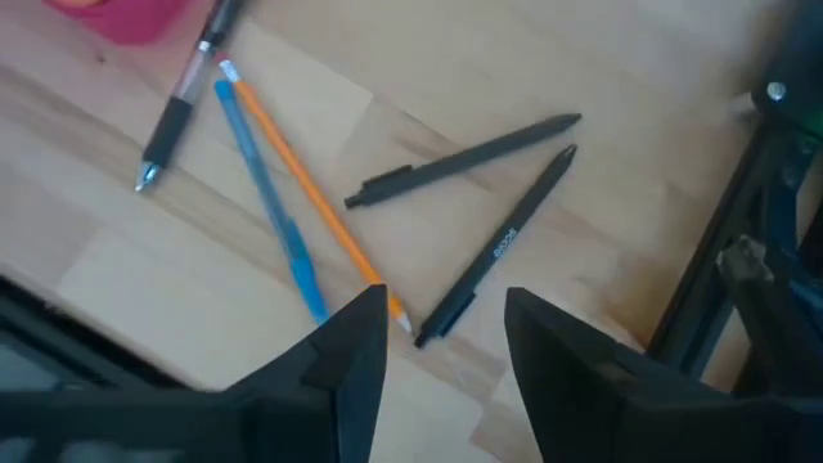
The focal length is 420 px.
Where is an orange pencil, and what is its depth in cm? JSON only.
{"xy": [252, 104], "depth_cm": 23.4}
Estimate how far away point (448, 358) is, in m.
0.235
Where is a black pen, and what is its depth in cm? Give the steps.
Location: (453, 306)
Opposite edges: (419, 348), (576, 148)
Size in the image = √((576 - 419)² + (348 - 148)²) = 254 px
Physical size ≈ 14.7 cm
Distance = focal length × physical size / size in the image = 420 × 14.7 / 254 = 24.3 cm
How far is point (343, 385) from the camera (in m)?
0.058
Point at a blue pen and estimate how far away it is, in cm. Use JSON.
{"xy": [284, 225], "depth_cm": 23.2}
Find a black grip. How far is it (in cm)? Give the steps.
Location: (175, 116)
Opposite edges: (153, 162), (183, 100)
Size in the image = √((183 - 153)² + (162 - 100)²) = 69 px
Physical size ≈ 3.8 cm
Distance = focal length × physical size / size in the image = 420 × 3.8 / 69 = 23.1 cm
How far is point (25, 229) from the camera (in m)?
0.227
